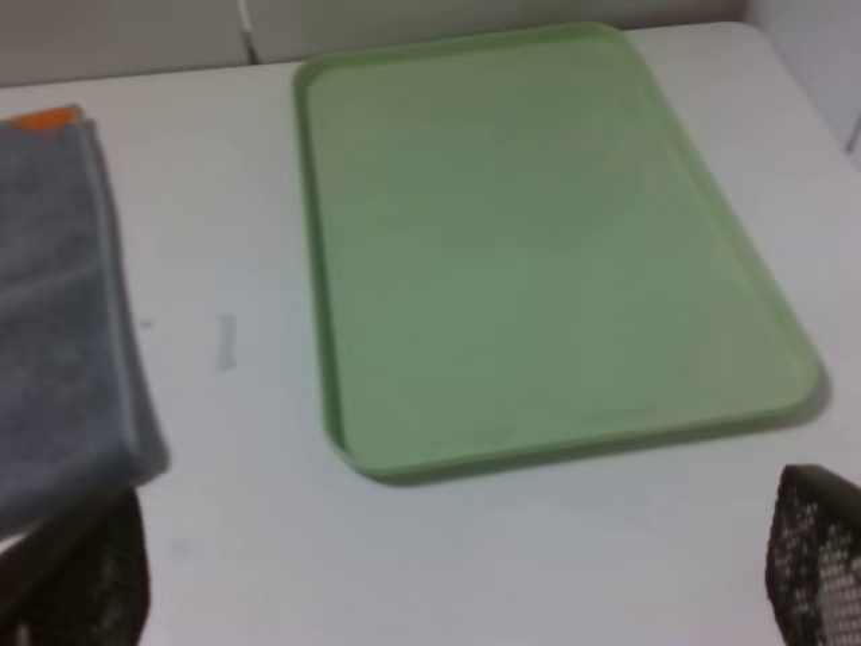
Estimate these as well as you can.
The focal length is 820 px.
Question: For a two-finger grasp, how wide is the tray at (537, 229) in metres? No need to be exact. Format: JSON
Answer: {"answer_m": 0.25}

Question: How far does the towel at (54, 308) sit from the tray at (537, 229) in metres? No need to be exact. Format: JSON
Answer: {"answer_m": 0.29}

